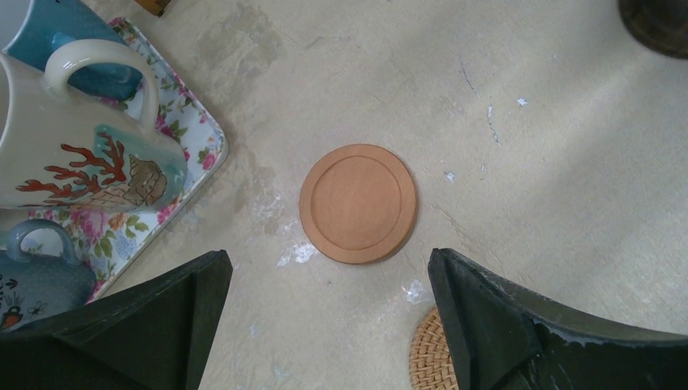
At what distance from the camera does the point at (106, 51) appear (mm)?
200 millimetres.
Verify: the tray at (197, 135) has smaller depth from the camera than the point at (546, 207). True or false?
False.
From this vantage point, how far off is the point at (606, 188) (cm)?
21.9 centimetres.
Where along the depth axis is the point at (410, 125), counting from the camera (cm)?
26.2 centimetres.
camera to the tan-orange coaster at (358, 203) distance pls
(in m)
0.260 metres.
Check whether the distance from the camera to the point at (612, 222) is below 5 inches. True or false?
False.
